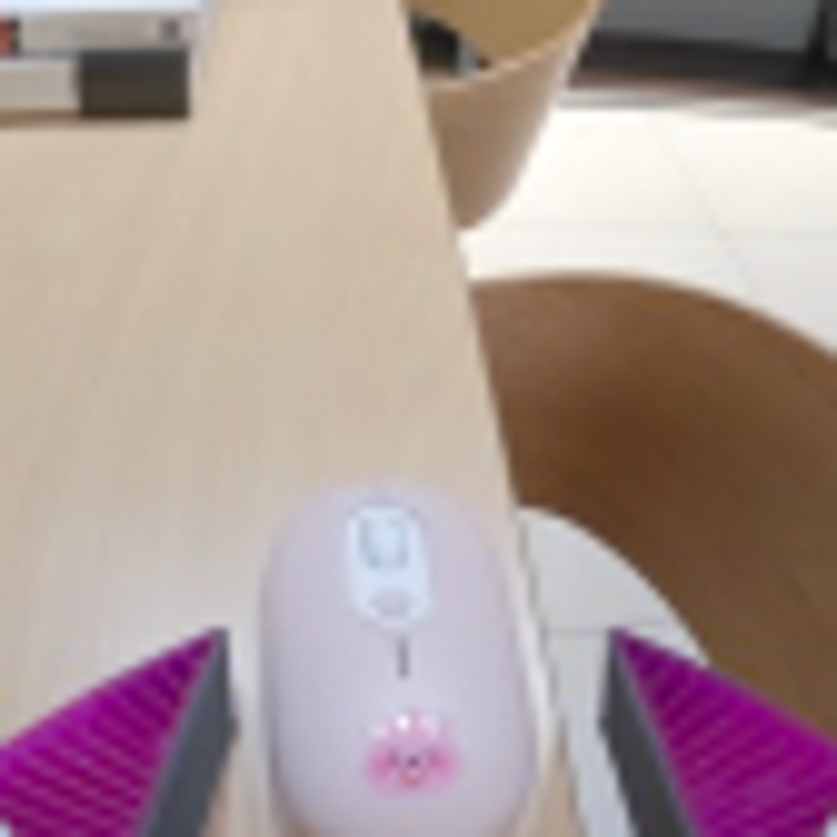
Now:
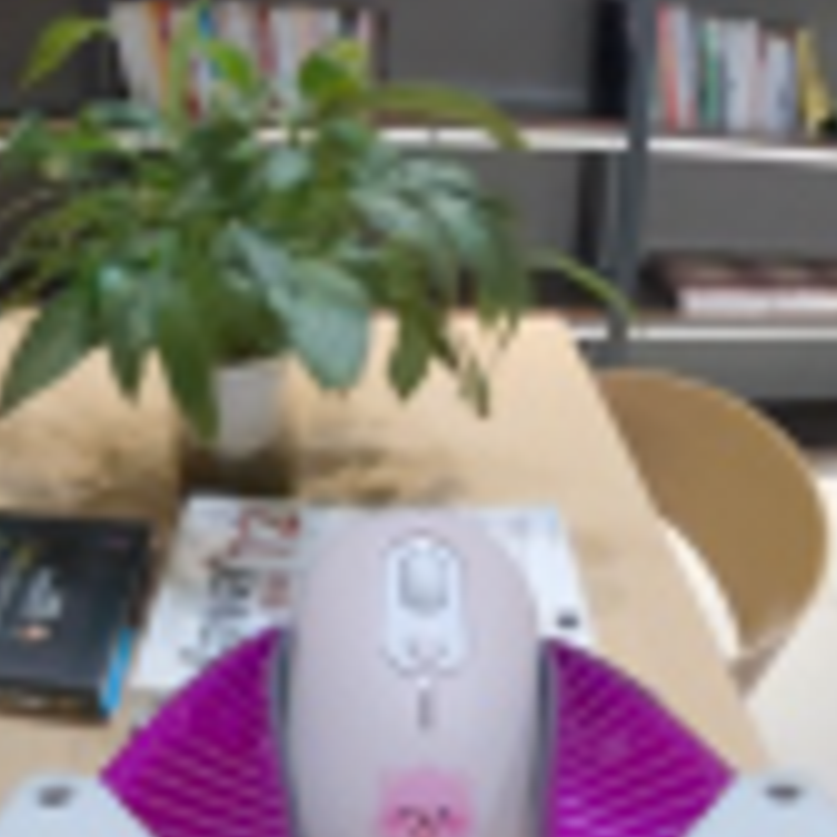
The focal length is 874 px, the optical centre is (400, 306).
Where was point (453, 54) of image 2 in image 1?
out of view
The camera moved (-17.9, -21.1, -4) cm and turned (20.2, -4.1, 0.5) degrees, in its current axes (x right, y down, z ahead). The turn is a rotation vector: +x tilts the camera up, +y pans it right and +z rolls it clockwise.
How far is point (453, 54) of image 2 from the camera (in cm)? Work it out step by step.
Same point in image 1: out of view, so can't triangulate
Depth ≈ 199.8 cm
